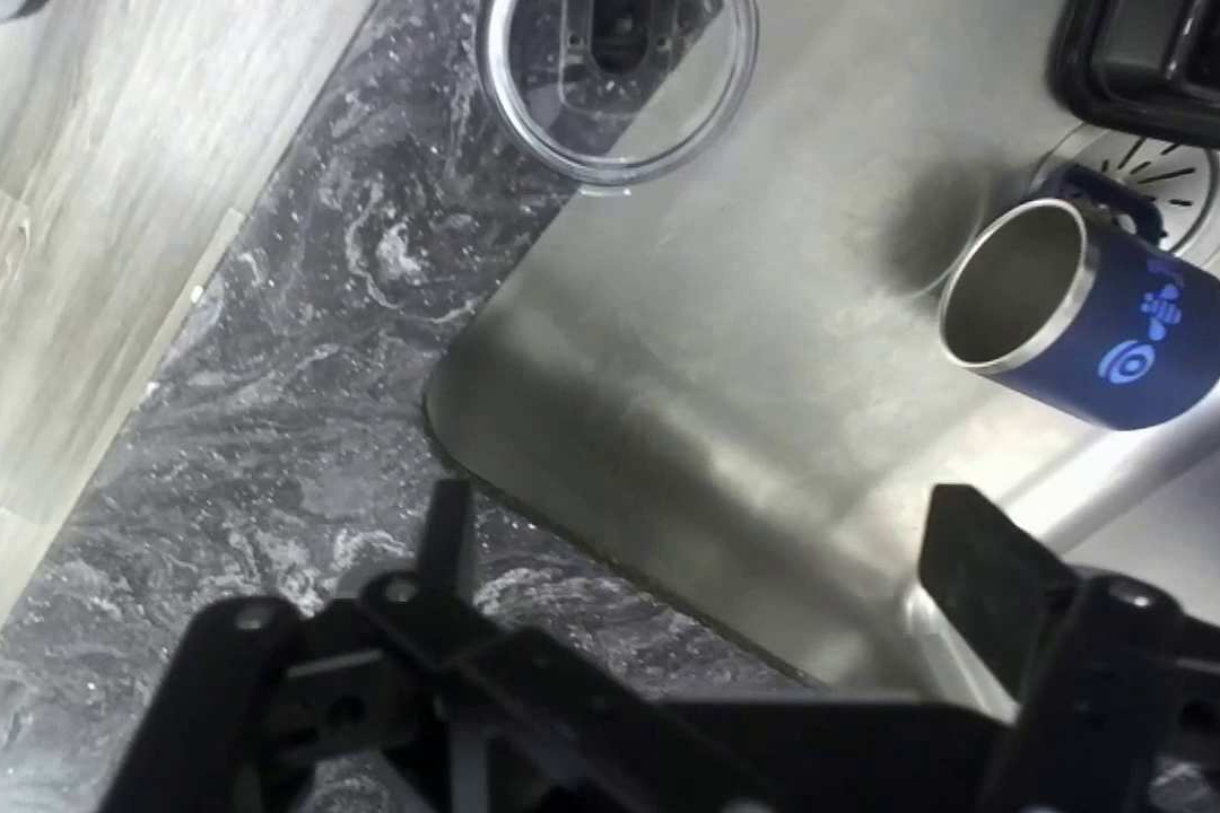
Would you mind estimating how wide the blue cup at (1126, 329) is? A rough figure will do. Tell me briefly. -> My estimate is 9 centimeters.
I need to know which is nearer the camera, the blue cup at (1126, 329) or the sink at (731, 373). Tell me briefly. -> That would be the blue cup.
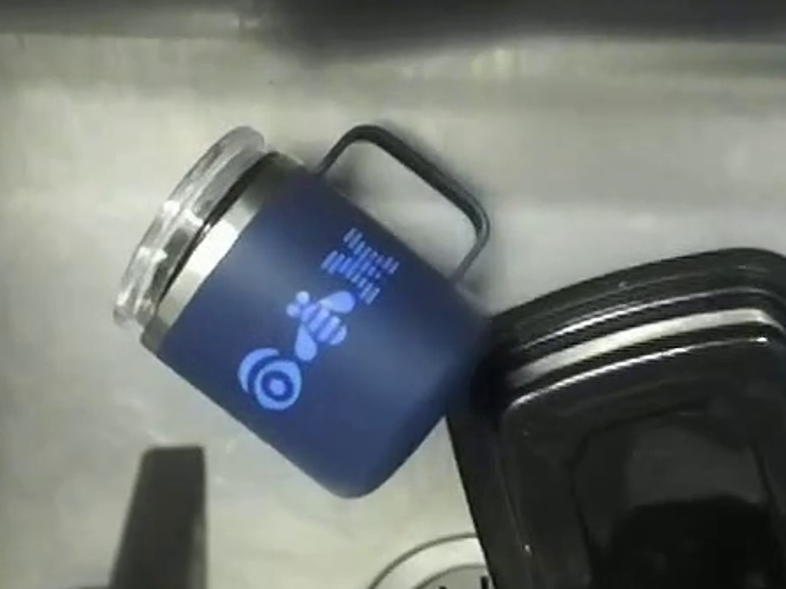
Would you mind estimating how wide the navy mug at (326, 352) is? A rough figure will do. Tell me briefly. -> My estimate is 12 centimeters.
